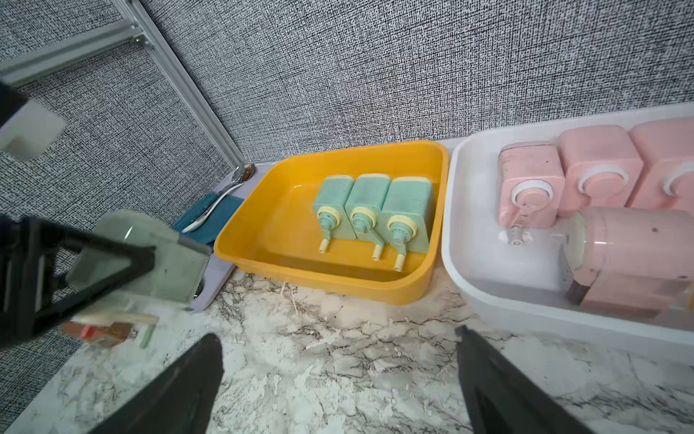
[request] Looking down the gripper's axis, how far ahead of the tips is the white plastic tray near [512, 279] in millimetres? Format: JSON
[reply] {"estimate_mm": 150}
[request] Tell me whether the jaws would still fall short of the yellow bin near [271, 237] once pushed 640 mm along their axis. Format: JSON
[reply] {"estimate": false}
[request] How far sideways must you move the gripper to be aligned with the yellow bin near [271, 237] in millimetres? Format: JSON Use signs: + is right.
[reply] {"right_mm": -138}
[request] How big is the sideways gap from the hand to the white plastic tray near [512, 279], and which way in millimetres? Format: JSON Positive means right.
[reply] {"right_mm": 193}
